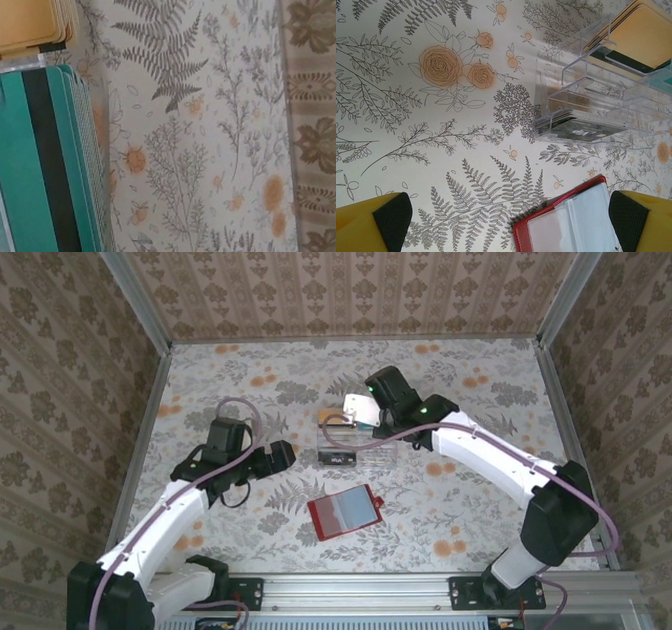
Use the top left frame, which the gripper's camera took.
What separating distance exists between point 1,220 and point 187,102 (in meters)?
0.230

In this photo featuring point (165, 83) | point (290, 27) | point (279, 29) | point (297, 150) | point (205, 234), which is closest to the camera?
point (165, 83)

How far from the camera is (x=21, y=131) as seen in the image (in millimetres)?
155

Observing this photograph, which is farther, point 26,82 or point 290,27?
point 290,27

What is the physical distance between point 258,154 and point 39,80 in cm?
34.7

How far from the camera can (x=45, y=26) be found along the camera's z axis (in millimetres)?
148

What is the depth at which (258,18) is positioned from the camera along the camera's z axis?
444mm

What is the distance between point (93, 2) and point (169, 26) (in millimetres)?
78

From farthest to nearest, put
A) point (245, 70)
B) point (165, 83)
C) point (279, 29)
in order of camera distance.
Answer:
1. point (279, 29)
2. point (245, 70)
3. point (165, 83)

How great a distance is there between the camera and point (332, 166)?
1.700 feet

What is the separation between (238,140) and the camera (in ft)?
1.417

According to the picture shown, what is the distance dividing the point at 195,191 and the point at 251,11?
186 millimetres

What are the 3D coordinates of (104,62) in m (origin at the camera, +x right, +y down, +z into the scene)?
(-0.047, -0.047, 0.308)

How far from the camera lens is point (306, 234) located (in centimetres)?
56.8

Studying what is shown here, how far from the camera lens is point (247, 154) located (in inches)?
17.49

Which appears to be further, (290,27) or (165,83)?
(290,27)

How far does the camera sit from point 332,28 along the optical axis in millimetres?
475

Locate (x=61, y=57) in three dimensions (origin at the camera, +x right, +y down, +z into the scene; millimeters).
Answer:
(-73, -46, 280)

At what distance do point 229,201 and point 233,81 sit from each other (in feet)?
0.388

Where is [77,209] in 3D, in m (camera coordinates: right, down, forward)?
(-0.034, 0.031, 0.151)

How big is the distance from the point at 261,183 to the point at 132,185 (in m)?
0.183

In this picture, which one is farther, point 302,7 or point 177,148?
point 302,7

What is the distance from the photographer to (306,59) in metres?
0.503
